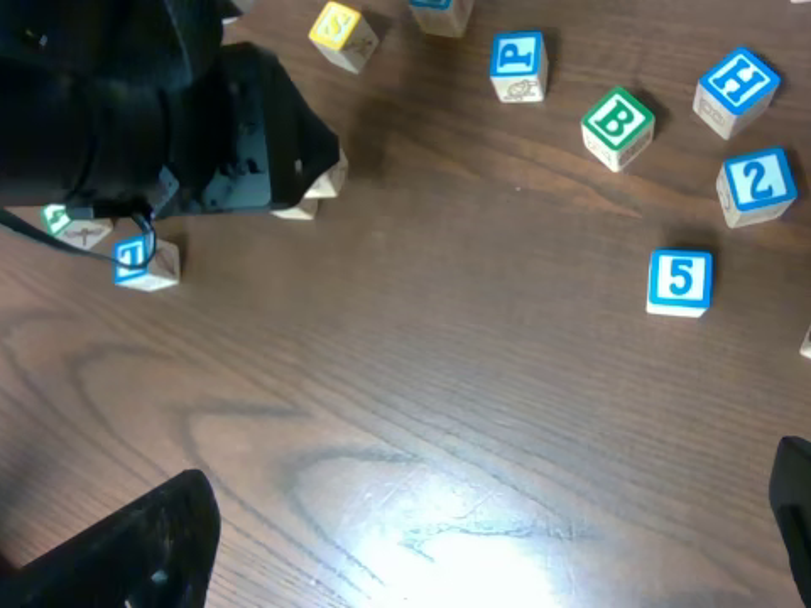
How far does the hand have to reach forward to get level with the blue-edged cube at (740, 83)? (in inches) 9.4 inches
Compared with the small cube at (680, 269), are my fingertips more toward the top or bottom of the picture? bottom
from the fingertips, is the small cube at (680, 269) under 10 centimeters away no
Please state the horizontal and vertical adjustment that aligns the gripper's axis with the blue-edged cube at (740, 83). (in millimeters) 139 millimeters right, 56 millimeters up
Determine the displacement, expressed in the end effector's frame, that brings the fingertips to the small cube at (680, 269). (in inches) 4.1 inches right, 1.2 inches down, 7.5 inches forward
